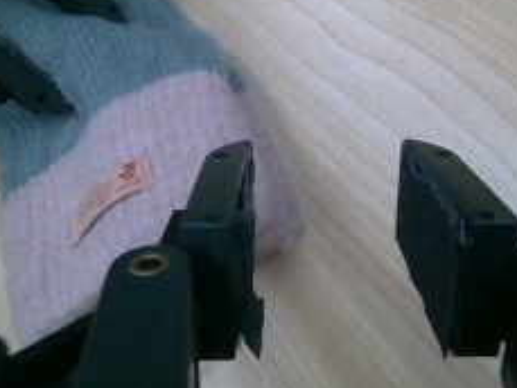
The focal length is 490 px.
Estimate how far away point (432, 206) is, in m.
0.080
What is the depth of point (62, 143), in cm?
17.7
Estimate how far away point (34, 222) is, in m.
0.165
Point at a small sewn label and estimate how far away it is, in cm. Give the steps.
Location: (129, 179)
Endpoints: (73, 224), (147, 165)
Apparent size = √((147 − 73)² + (224 − 165)²) = 95 px
Physical size ≈ 3.1 cm
Distance = focal length × physical size ÷ apparent size = 490 × 3.1 ÷ 95 = 16.0 cm
